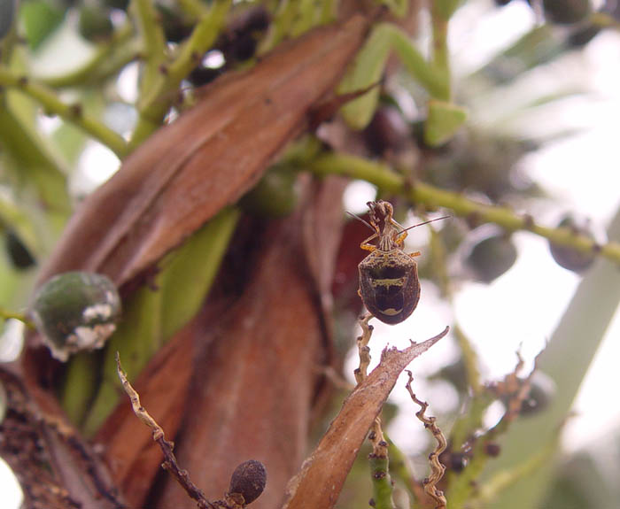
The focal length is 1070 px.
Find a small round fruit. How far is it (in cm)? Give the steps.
Pixel: (75, 312)
Edges: (42, 335), (113, 285)
Apparent size = √((113 − 42)² + (335 − 285)²) = 87 px
Physical size ≈ 1.4 cm
Depth = focal length × physical size ÷ apparent size = 1070 × 1.4 ÷ 87 = 17.2 cm
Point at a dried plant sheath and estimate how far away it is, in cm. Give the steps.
Pixel: (205, 156)
Edges: (41, 278), (365, 20)
Apparent size = √((365 − 41)² + (278 − 20)²) = 414 px
Physical size ≈ 7.1 cm
Depth = focal length × physical size ÷ apparent size = 1070 × 7.1 ÷ 414 = 18.4 cm
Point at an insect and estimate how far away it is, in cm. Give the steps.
Pixel: (388, 267)
Edges: (383, 201), (392, 323)
Apparent size = √((392 − 383)² + (323 − 201)²) = 122 px
Physical size ≈ 1.4 cm
Depth = focal length × physical size ÷ apparent size = 1070 × 1.4 ÷ 122 = 12.3 cm
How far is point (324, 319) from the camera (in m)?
0.199
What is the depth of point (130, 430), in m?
0.173
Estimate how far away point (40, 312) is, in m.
0.170
